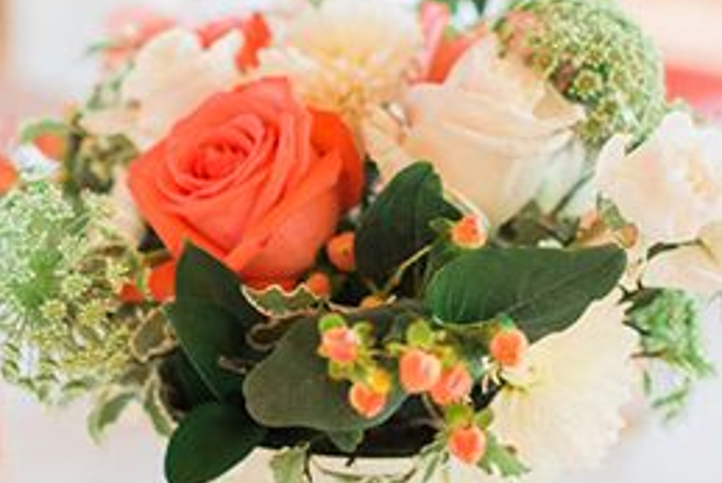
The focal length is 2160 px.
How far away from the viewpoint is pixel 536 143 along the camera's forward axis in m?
0.86

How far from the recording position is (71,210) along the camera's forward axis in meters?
0.88

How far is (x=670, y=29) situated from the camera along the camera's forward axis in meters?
3.22

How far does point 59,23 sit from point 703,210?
309 centimetres

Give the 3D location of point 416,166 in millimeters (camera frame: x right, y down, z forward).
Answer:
(21, -29, 834)

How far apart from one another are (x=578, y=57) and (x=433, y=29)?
98mm

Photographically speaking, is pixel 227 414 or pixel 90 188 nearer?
pixel 227 414

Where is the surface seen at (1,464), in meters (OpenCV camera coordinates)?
(-0.14, 0.09, 0.84)

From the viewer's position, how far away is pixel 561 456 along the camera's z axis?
826 mm

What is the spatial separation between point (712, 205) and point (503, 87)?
0.31 ft

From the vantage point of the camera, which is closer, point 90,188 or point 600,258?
point 600,258

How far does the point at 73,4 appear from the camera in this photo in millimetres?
3844

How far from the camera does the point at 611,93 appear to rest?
0.87 meters

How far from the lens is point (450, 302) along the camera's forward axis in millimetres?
800

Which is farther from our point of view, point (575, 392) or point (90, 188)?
point (90, 188)

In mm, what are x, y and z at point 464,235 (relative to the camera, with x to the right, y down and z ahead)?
(38, -2, 804)

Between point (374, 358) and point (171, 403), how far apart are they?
126 mm

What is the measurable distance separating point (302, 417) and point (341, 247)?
9cm

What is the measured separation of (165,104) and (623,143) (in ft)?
0.67

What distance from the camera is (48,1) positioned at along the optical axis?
3.86 meters

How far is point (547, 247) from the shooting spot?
82 cm
